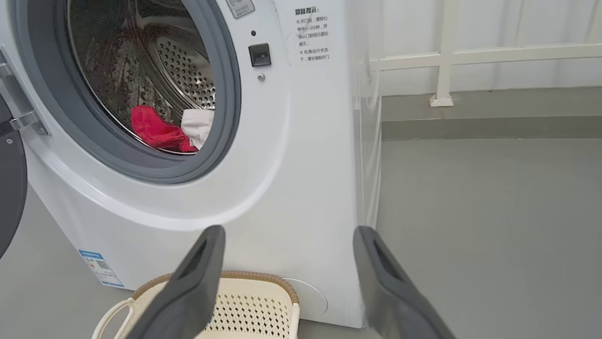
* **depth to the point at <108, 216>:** 21.0 inches.
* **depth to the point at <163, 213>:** 20.2 inches.
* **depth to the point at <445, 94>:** 42.7 inches.
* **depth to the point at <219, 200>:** 18.5 inches.
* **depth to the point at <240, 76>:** 14.2 inches.
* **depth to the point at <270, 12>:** 12.4 inches.
